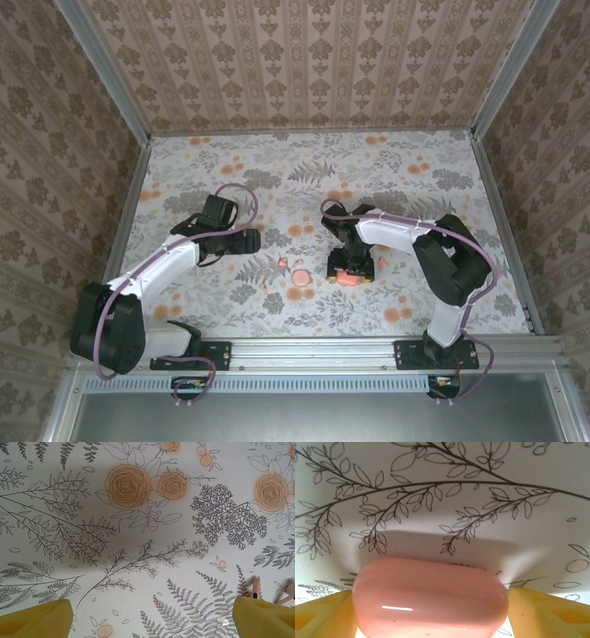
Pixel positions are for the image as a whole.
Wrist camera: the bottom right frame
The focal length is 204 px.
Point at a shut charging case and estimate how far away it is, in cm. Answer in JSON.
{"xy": [430, 599], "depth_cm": 7.1}
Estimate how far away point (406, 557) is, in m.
0.08
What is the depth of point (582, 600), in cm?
9.6
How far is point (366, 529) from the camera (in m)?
0.07
